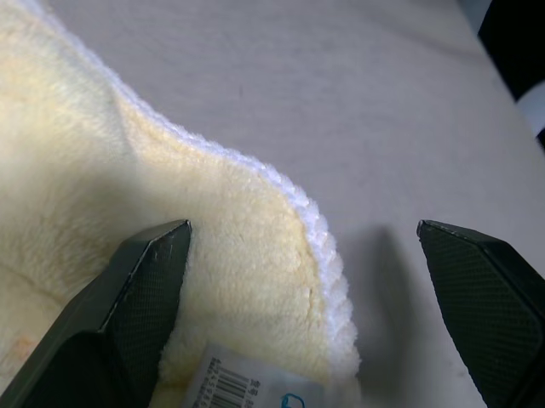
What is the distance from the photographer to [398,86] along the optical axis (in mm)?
166

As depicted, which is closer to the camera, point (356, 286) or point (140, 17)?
point (356, 286)

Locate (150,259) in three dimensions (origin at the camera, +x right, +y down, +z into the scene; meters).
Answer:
(-0.027, 0.012, 0.073)

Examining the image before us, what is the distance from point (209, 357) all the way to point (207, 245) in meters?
0.03

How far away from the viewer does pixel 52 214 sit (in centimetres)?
8.4

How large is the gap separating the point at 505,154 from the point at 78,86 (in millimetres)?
172

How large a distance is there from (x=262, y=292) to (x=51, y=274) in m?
0.05

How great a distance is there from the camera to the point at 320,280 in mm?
95

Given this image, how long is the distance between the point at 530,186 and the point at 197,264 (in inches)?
5.51

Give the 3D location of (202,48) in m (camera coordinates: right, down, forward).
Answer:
(-0.034, -0.075, 0.160)

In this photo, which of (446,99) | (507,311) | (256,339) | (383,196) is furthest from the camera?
(446,99)

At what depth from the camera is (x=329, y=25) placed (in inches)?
7.44

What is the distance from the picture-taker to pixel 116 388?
2.41 inches

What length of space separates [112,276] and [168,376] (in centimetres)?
3.2

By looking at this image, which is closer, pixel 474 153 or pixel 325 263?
pixel 325 263

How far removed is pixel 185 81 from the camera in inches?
5.63

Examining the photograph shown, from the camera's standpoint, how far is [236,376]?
0.267ft

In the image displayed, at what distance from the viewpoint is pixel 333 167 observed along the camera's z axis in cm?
12.7

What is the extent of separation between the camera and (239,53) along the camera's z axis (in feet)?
0.53

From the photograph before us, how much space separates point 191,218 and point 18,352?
5.2 cm

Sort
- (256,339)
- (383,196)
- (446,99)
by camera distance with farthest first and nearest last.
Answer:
(446,99) > (383,196) > (256,339)

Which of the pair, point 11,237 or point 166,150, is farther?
point 166,150

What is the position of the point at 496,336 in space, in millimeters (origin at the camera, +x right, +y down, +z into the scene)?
(45, 26, 67)
